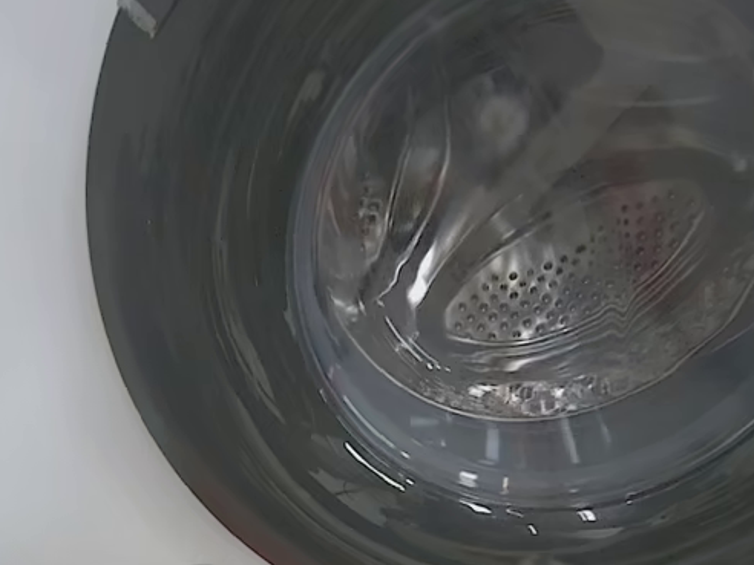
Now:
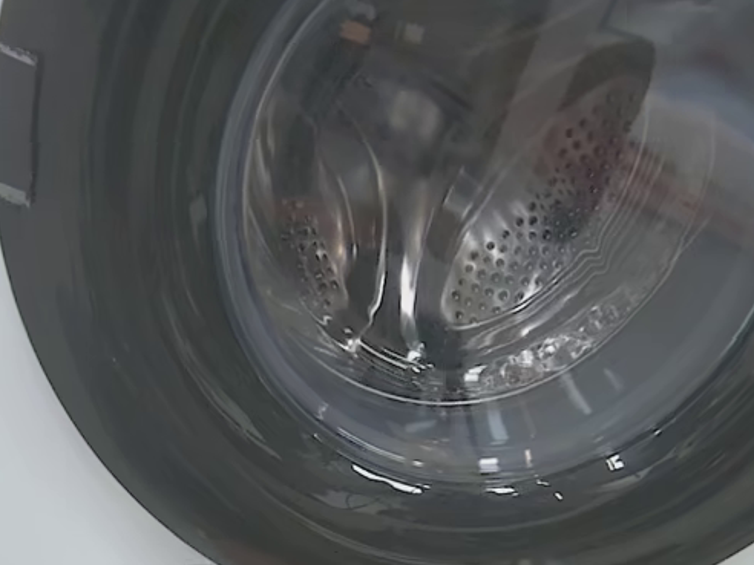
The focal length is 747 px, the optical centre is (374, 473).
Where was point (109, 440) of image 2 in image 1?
[120, 301]
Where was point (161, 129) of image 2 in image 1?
[312, 33]
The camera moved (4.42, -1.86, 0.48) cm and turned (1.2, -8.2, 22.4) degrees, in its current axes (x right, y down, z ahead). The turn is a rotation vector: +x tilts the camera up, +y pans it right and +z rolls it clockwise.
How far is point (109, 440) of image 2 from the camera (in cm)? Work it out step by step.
Match in image 1: (120, 301)
Lens distortion: small
Without the rotation = (120, 301) rotated by (-1.2, 8.2, -22.4) degrees = (192, 408)
Shift in x = 192 − 109 = 83 px
Pixels from centre = 192 − 374 = -182 px
Depth = (focal length × move right − pixels from centre × move ahead) / shift = (747 × 4.42 − (-182) × 0.48) / 83 = (3301.74 − (-87.36)) / 83 = 3389.1 / 83 = 40.8 cm
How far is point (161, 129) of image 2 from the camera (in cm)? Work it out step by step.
Match in image 1: (312, 33)
Lens distortion: small
Without the rotation = (312, 33) rotated by (-1.2, 8.2, -22.4) degrees = (261, 95)
Shift in x = 261 − 161 = 100 px
Pixels from centre = 261 − 374 = -113 px
Depth = (focal length × move right − pixels from centre × move ahead) / shift = (747 × 4.42 − (-113) × 0.48) / 100 = (3301.74 − (-54.24)) / 100 = 3355.98 / 100 = 33.6 cm
